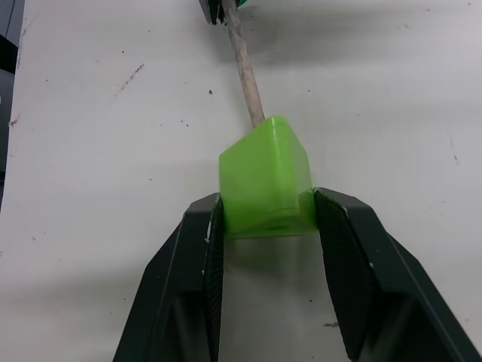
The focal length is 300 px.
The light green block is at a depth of 8.0 centimetres.
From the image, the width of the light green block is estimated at 2.9 centimetres.
